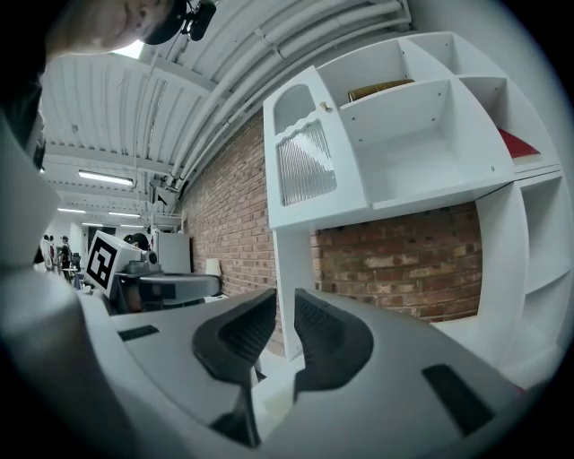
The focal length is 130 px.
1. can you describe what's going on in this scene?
a gripper with dark ridged fingers is pointing toward a white shelving unit that's mostly empty. the room looks like an open workspace, with exposed pipes and bright strip lights overhead.
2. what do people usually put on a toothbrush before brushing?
toothpaste
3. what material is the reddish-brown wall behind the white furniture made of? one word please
brick
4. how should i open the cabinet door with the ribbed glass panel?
pull it gently by the small knob and avoid pressing on the glass.
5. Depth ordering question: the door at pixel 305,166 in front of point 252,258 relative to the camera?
Yes.
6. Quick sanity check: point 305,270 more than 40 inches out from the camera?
No.
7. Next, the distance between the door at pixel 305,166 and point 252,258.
About 31.2 inches.
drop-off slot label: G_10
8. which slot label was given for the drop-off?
G_10
